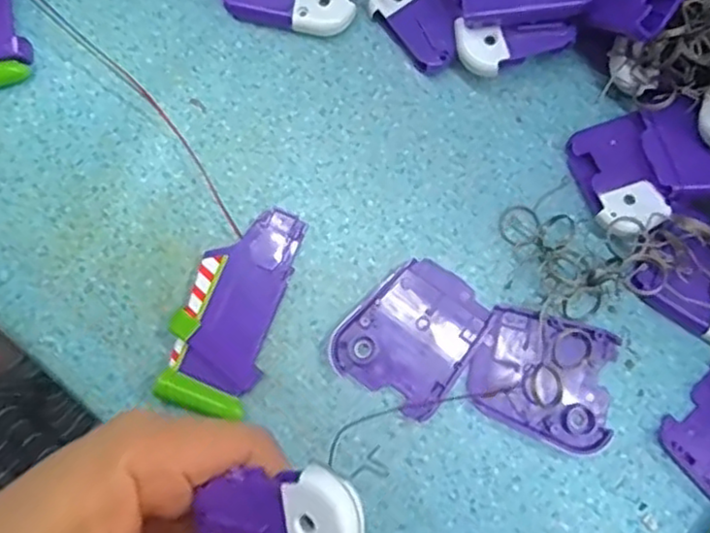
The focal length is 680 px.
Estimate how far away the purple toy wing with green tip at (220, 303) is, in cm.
29.6
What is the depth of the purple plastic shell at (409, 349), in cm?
29.8
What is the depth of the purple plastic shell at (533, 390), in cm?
29.5
